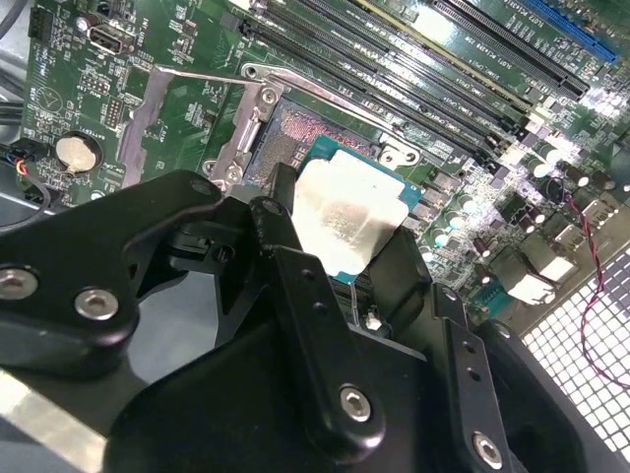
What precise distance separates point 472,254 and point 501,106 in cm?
9.6

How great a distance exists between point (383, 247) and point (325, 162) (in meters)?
0.043

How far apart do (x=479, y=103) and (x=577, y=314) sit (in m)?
0.130

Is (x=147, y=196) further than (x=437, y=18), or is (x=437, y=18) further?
(x=437, y=18)

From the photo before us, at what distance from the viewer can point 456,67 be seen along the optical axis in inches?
7.39

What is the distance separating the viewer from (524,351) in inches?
4.20

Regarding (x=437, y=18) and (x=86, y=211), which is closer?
(x=86, y=211)

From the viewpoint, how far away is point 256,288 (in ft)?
0.308

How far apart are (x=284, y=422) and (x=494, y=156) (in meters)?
0.188

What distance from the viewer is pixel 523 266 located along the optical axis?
0.232 metres

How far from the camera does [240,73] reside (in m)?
0.190

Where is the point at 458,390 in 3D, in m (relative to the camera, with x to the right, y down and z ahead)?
(0.029, 0.031, 0.078)

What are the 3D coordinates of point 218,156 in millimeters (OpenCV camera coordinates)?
(-52, -43, 212)

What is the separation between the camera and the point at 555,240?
229 mm

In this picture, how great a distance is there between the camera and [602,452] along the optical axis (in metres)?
0.083

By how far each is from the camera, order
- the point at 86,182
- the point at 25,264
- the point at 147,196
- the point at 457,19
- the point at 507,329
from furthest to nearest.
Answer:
the point at 86,182, the point at 457,19, the point at 507,329, the point at 147,196, the point at 25,264

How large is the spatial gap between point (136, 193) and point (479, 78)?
173 mm

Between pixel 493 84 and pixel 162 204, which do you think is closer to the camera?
pixel 162 204

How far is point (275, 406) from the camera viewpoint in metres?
0.063

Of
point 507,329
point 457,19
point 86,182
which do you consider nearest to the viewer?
point 507,329

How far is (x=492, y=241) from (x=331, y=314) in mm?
200

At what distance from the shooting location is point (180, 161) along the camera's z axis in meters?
0.214

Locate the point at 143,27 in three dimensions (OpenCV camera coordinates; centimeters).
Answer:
(-7.8, -9.5, 17.8)
